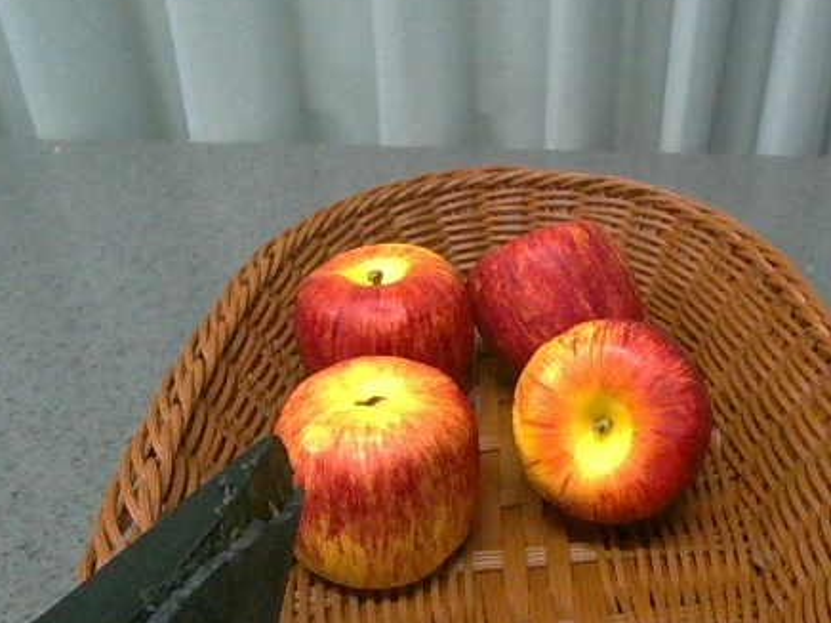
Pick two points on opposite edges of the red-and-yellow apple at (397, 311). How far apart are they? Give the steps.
Actual span ≈ 6.8 cm
Opposite edges: (296, 303), (471, 318)
Span in the image = √((471 − 296)² + (318 − 303)²) = 176 px
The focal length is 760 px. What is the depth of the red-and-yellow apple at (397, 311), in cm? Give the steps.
Distance = focal length × actual span ÷ span in the image = 760 × 6.8 ÷ 176 = 29.4 cm
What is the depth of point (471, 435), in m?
0.245
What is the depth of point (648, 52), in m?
0.633
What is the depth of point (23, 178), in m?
0.577
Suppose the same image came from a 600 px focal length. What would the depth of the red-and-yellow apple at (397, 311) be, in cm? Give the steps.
Distance = focal length × actual span ÷ span in the image = 600 × 6.8 ÷ 176 = 23.2 cm
